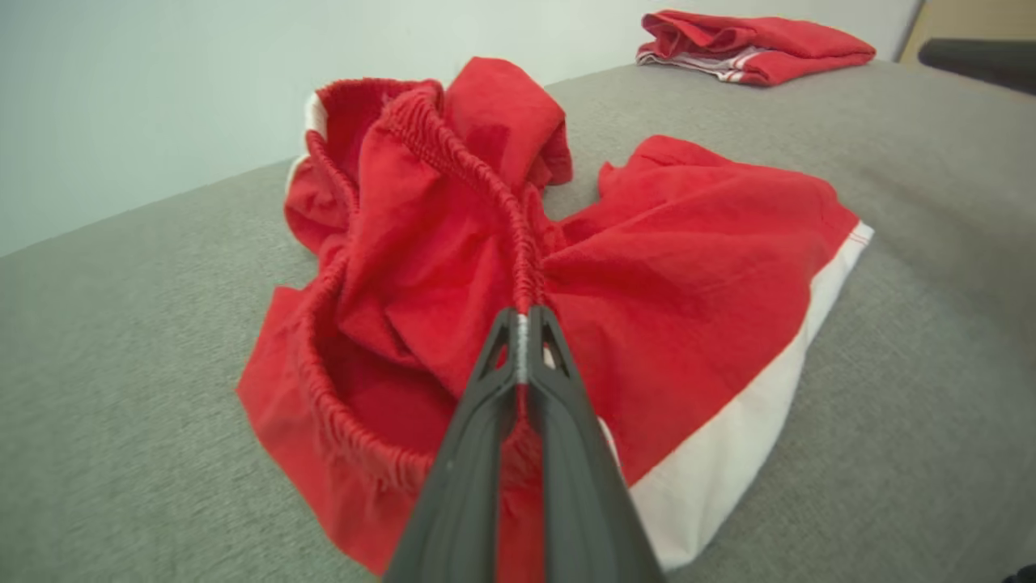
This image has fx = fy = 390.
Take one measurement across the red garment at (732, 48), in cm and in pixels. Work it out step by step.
True size ≈ 22.3 cm
Edges: (647, 43), (872, 58)
Size in pixels = sqrt((872 - 647)^2 + (58 - 43)^2) = 225 px
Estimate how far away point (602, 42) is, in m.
0.570
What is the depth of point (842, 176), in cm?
22.0
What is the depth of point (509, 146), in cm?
16.7
